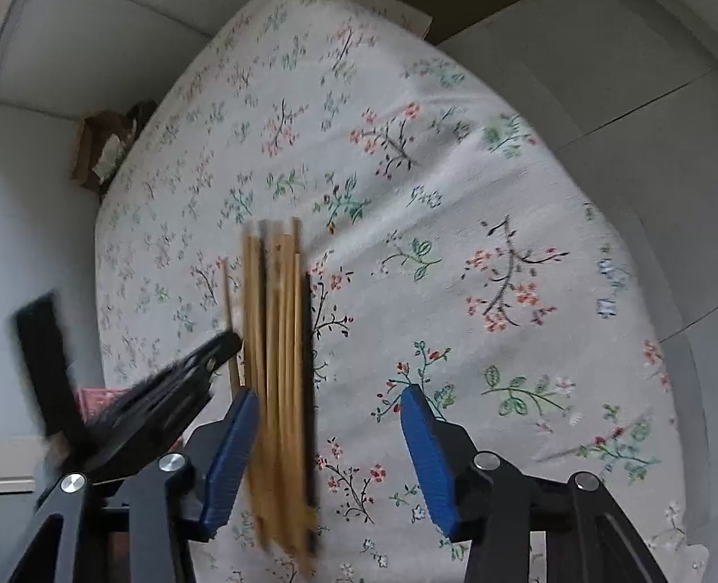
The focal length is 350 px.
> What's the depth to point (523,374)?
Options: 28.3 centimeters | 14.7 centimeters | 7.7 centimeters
14.7 centimeters
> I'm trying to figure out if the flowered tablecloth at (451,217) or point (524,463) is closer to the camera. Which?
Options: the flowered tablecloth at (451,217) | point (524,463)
point (524,463)
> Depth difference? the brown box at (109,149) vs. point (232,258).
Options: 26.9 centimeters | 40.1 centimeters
26.9 centimeters
